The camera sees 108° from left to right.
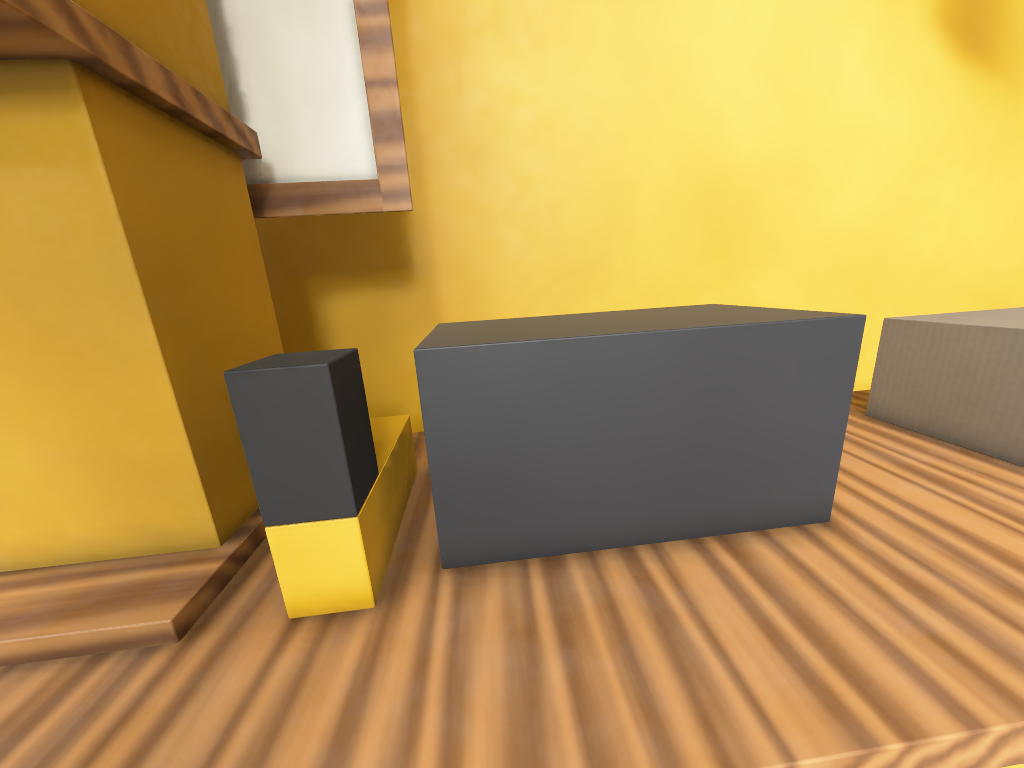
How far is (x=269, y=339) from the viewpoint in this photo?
21.98 inches

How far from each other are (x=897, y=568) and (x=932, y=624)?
6.8cm

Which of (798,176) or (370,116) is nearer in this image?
(370,116)

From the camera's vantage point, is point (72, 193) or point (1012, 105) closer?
point (72, 193)

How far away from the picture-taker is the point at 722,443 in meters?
0.40

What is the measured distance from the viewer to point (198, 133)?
445 millimetres

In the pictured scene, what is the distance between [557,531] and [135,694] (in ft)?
1.22

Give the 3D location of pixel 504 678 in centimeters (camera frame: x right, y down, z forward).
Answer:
(-0.6, 22.6, 28.7)

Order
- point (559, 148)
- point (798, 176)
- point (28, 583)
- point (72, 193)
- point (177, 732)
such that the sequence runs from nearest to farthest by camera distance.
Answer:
point (177, 732) → point (72, 193) → point (28, 583) → point (559, 148) → point (798, 176)

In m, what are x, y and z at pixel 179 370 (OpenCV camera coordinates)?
(-0.344, -0.014, 0.387)

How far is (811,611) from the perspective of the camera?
32.6 cm

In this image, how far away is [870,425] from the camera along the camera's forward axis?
687 millimetres

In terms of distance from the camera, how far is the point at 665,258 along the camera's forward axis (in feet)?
3.40

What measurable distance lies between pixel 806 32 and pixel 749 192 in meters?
0.38

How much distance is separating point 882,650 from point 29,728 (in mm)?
641

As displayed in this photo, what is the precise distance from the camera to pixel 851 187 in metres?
1.04

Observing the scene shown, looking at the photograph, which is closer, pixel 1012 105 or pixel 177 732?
pixel 177 732

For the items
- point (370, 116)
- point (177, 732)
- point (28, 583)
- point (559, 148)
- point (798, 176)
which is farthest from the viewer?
point (798, 176)

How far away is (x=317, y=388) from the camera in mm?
300

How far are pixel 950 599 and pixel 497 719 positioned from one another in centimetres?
40.4

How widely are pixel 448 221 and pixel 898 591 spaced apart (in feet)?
3.30

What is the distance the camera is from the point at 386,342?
101.9 centimetres

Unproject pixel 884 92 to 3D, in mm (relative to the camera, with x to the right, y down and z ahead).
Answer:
(980, -767, 984)
